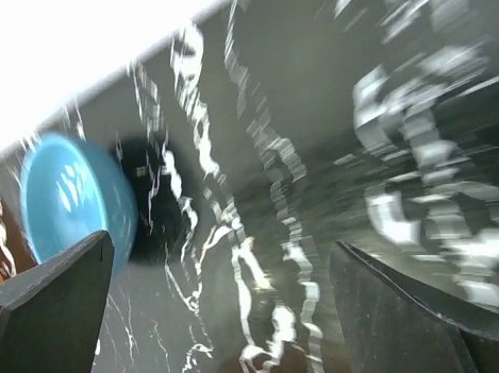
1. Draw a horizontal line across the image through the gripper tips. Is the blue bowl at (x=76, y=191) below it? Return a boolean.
False.
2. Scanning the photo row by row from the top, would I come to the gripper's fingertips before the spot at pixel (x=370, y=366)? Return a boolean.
True.
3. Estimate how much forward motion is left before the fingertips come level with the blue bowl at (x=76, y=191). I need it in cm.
14.0 cm.
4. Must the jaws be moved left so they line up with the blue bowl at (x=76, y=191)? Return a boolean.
True
